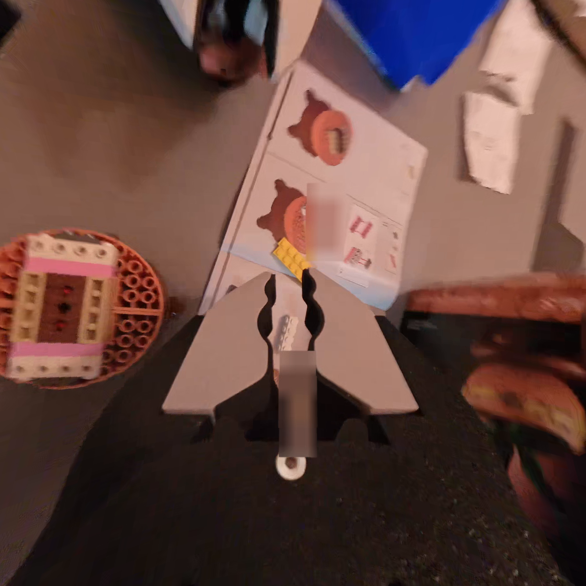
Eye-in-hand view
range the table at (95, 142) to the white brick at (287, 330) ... 0.196 m.
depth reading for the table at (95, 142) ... 0.174 m.
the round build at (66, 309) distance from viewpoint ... 0.117 m.
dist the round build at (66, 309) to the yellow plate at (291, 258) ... 0.149 m.
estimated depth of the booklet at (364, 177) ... 0.254 m.
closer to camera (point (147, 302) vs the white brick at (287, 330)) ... Point (147, 302).
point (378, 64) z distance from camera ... 0.257 m.
